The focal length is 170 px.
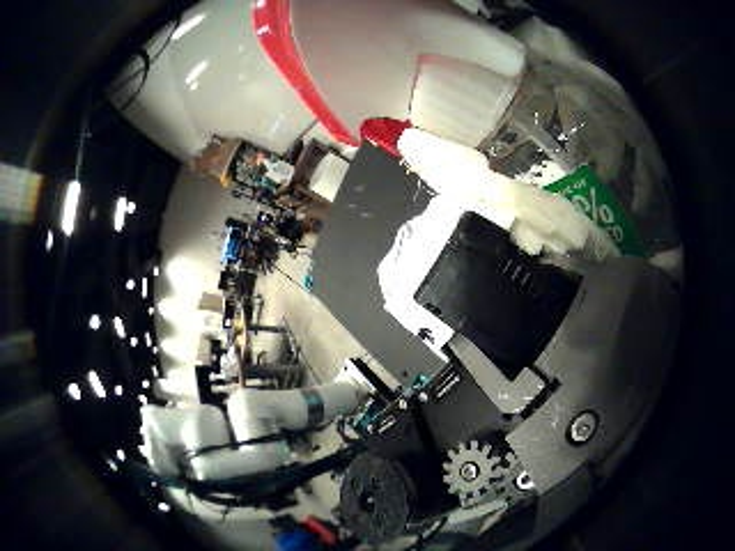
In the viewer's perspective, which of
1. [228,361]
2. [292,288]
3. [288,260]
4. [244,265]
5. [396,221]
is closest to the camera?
[396,221]

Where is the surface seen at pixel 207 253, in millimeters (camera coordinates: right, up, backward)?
(-4694, 566, -4028)

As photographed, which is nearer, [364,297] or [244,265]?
[364,297]

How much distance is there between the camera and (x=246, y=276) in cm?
452.7

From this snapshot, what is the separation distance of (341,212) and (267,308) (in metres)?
3.673

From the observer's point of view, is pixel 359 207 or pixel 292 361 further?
pixel 292 361

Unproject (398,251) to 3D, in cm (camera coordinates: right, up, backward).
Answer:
(5.6, 3.6, -28.8)

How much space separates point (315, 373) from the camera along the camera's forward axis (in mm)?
1736

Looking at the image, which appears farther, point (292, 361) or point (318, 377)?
point (292, 361)

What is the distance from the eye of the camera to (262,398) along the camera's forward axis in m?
0.269

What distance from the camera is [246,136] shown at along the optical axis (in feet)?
4.092

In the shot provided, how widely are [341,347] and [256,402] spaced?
1.369 meters

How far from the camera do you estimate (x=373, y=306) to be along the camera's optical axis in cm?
38.2

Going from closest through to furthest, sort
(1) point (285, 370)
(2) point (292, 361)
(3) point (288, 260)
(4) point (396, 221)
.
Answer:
1. (4) point (396, 221)
2. (1) point (285, 370)
3. (2) point (292, 361)
4. (3) point (288, 260)

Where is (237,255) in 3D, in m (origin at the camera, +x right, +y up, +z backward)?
(-3.238, 0.423, -3.792)

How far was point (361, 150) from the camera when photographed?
0.596 m

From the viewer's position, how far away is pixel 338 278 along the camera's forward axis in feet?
1.639

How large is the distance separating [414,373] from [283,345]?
9.162 ft

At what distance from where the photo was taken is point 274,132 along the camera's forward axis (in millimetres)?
1131

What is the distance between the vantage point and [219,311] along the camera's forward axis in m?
4.151

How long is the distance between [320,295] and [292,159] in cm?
124.0

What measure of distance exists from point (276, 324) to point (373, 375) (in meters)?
2.981

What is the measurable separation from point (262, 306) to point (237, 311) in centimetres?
89.8
